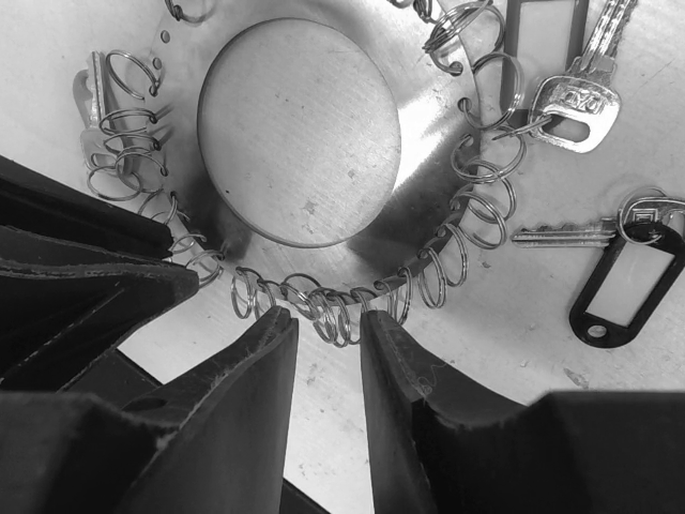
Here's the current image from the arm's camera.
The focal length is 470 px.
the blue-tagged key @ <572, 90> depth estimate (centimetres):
14.0
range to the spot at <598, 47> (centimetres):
13.4
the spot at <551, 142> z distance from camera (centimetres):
14.8
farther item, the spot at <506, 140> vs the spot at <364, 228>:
spot at <364, 228>
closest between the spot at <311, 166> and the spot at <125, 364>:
spot at <311, 166>
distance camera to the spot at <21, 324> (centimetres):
13.5
